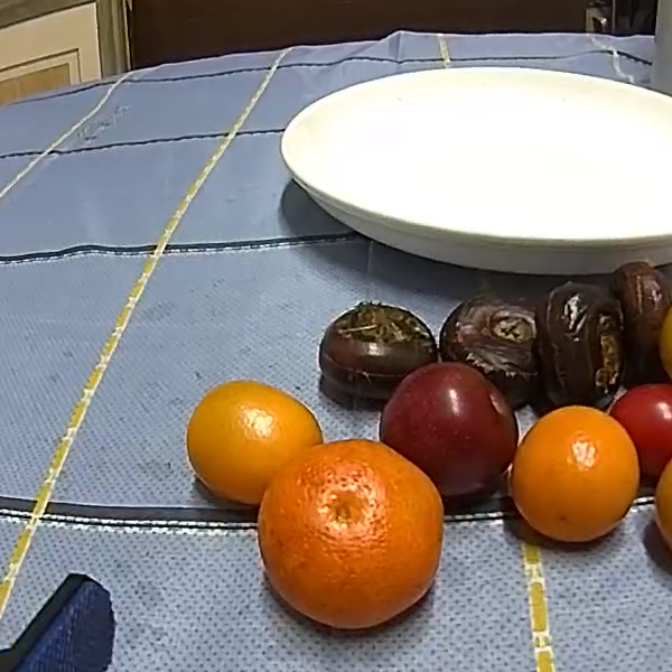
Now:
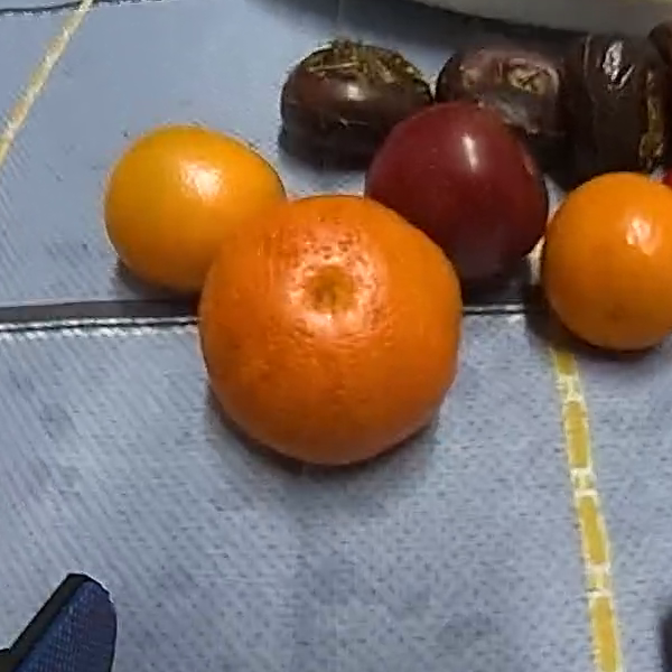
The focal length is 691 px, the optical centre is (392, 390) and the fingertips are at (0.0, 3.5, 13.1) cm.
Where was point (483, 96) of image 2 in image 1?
[472, 349]
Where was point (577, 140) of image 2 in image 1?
[546, 378]
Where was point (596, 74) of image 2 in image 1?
[557, 325]
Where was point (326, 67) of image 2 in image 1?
[352, 330]
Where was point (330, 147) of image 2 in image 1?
[357, 393]
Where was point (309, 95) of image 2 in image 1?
[339, 353]
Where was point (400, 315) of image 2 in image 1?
[393, 525]
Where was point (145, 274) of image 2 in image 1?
[217, 491]
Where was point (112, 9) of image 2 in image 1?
[182, 256]
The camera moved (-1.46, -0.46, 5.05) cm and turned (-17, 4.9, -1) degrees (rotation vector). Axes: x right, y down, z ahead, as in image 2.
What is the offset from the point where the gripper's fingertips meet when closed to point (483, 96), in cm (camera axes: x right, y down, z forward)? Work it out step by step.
Match in image 1: (472, 349)
Lens distortion: too large to triangulate
Estimated depth ≈ 16.2 cm
Right of the camera ≈ 2.3 cm
Down from the camera ≈ -7.4 cm
From the fingertips = (right, down, depth) - fingertips = (2.3, -7.4, 16.2) - (0.0, 3.5, 13.1) = (2.3, -10.9, 3.1) cm
Would the fingertips close on that exact spot? no
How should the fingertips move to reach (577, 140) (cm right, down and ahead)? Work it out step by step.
Match in image 1: (546, 378)
Lens distortion: too large to triangulate
Estimated depth ≈ 16.1 cm
Right of the camera ≈ 4.6 cm
Down from the camera ≈ -6.3 cm
From the fingertips = (right, down, depth) - fingertips = (4.6, -6.3, 16.1) - (0.0, 3.5, 13.1) = (4.6, -9.8, 3.0) cm
Would the fingertips close on that exact spot? no
